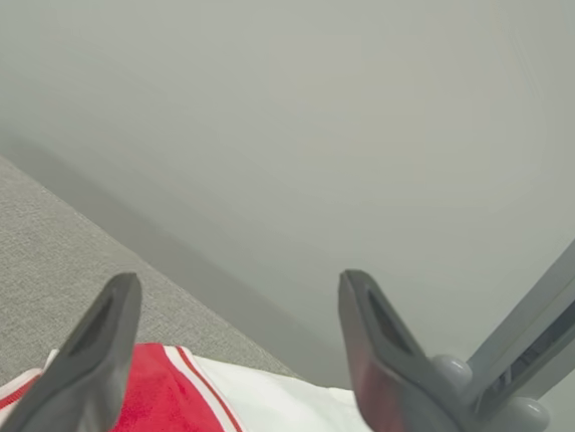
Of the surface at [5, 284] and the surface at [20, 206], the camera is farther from the surface at [20, 206].
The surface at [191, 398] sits 21.4 cm from the camera.
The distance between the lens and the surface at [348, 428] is 23.1 cm.
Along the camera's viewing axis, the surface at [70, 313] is 23.6 cm out.
